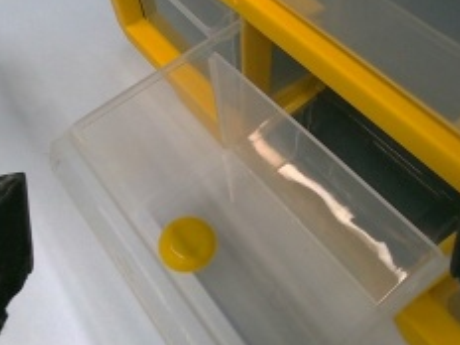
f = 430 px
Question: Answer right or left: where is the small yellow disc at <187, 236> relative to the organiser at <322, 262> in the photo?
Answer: Left

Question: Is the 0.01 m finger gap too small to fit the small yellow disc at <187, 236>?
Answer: Yep

